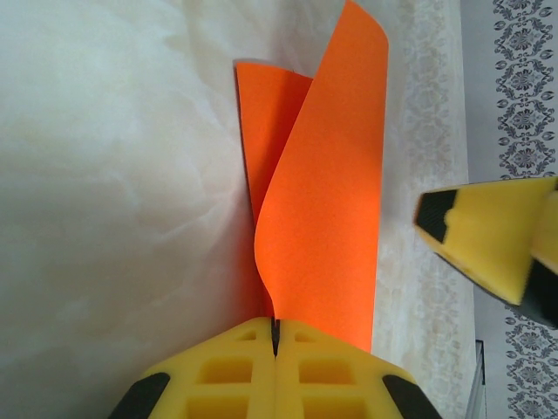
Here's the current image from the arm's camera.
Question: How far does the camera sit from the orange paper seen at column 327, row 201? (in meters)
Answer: Approximately 0.12 meters.

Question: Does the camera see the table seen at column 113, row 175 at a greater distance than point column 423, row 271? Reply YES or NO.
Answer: NO

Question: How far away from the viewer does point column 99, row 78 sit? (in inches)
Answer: The depth is 3 inches.

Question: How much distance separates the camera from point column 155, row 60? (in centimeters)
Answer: Depth: 8 centimeters.

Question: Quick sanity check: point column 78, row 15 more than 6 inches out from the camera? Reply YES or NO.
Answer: NO

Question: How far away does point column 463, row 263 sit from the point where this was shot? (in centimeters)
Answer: Looks like 14 centimeters.

